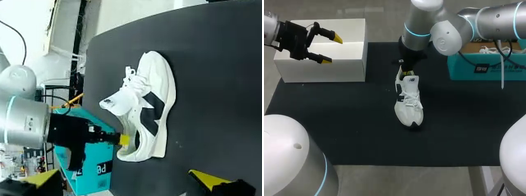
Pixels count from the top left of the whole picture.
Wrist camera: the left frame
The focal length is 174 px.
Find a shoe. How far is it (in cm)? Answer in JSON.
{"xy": [143, 104], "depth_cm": 39.9}
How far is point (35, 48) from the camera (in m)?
2.825
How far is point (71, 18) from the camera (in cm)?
309.5
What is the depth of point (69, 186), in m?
3.233
